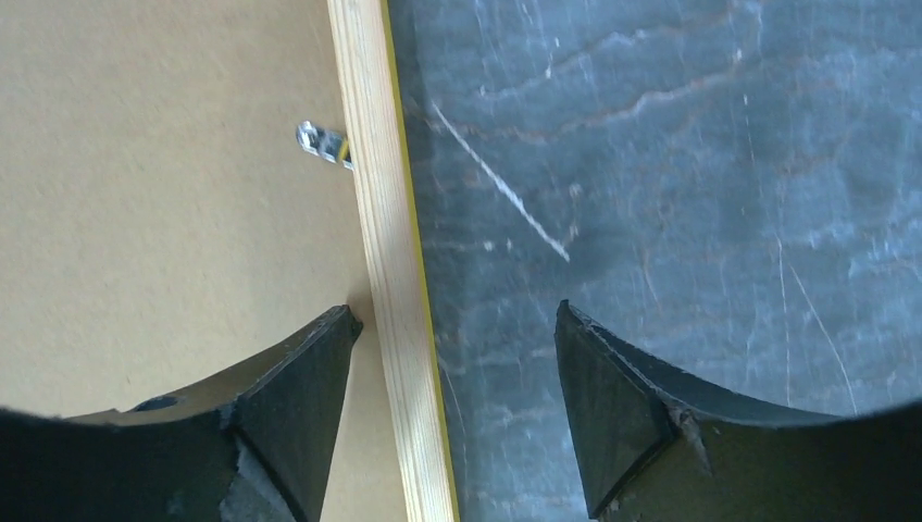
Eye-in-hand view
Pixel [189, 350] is 0.000 meters above the tabletop.
